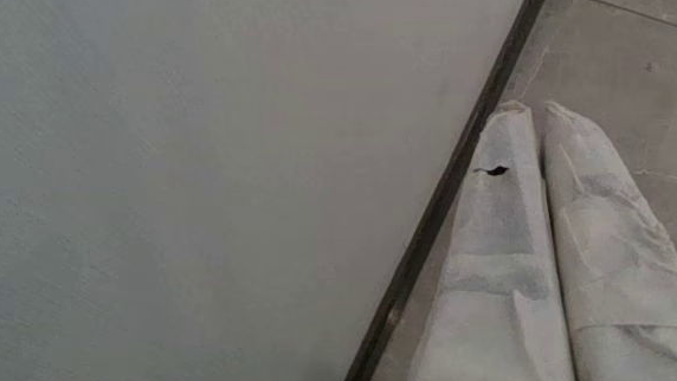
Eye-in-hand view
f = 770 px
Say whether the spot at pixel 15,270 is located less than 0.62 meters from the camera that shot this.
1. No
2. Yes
2. Yes
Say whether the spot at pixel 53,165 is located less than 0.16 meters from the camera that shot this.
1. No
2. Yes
1. No
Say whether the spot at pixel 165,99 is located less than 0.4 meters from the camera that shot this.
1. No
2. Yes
2. Yes
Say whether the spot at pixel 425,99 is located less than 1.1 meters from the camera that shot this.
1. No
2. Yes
2. Yes
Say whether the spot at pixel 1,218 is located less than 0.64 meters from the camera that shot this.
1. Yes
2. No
1. Yes
